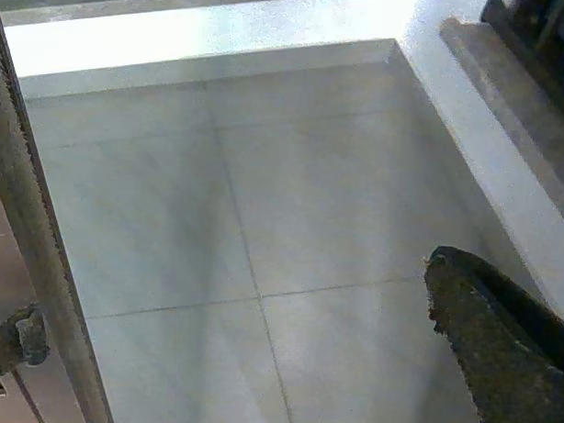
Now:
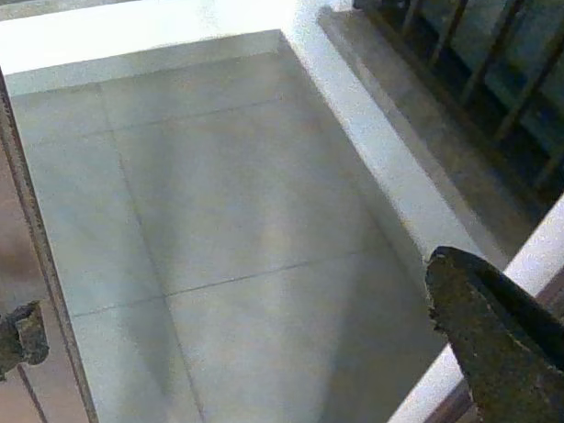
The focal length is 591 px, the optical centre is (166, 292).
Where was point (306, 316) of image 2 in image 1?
[403, 331]
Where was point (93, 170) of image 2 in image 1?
[196, 167]
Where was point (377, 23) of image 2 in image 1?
[506, 38]
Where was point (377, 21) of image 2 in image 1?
[507, 36]
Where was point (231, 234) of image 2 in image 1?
[332, 242]
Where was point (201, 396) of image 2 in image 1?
[290, 402]
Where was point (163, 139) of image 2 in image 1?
[268, 142]
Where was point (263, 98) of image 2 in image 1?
[372, 107]
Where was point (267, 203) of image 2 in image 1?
[370, 214]
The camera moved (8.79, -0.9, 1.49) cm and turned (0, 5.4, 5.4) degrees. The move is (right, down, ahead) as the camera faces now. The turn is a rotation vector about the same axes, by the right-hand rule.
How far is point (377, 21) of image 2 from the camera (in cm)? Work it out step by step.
Same point in image 1: (507, 36)
Lens distortion: small
With the camera's turn undone = (507, 36) rotated by (0, -5.4, -5.4) degrees = (413, 21)
Shift in x = 413 - 377 = 36 px
Pixels from centre = 413 - 166 = 247 px
Depth = (focal length * move right - pixels from centre * move ahead) / shift = (591 * 8.79 - 247 * 1.49) / 36 = (5194.89 - 368.03) / 36 = 4826.86 / 36 = 134.1 cm
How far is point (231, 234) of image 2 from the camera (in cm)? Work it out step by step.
Same point in image 1: (332, 242)
Lens distortion: small
With the camera's turn undone = (332, 242) rotated by (0, -5.4, -5.4) degrees = (268, 231)
Shift in x = 268 - 231 = 37 px
Pixels from centre = 268 - 166 = 102 px
Depth = (focal length * move right - pixels from centre * move ahead) / shift = (591 * 8.79 - 102 * 1.49) / 37 = (5194.89 - 151.98) / 37 = 5042.91 / 37 = 136.3 cm
